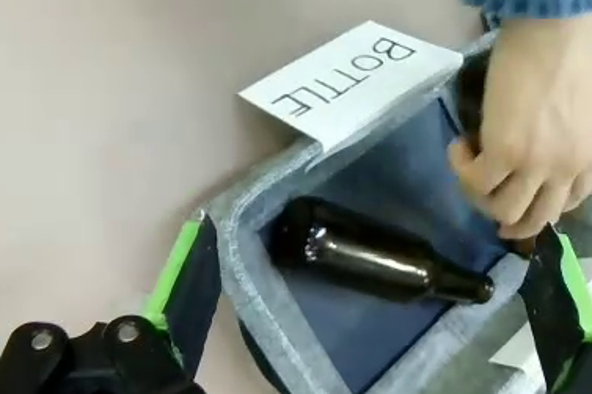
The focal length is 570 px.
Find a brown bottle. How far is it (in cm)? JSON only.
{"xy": [324, 239], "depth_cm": 33.6}
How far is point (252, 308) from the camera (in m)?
0.281
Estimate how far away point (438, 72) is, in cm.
34.0
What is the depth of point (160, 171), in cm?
32.1
